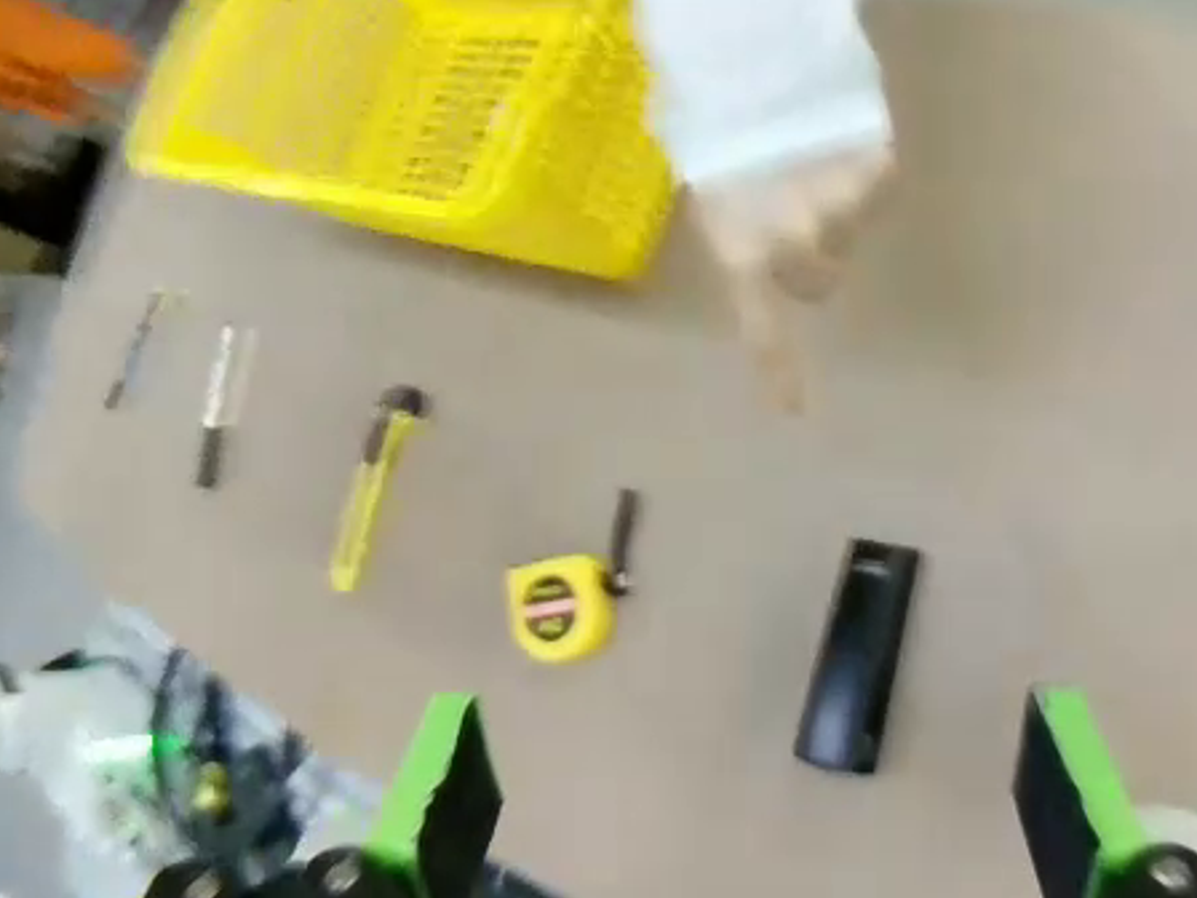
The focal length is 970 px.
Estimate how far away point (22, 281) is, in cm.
263.5
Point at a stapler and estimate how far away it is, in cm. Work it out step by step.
Pixel: (859, 653)
Edges: (831, 772), (888, 543)
Apparent size = sqrt((888 - 831)**2 + (772 - 543)**2) = 236 px
True size ~ 11.5 cm
Distance from the camera = focal length * true size / apparent size = 970 * 11.5 / 236 = 47.3 cm
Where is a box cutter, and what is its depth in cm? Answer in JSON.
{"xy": [375, 493], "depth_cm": 62.6}
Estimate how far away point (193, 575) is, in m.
0.69
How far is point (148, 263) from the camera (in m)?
0.82
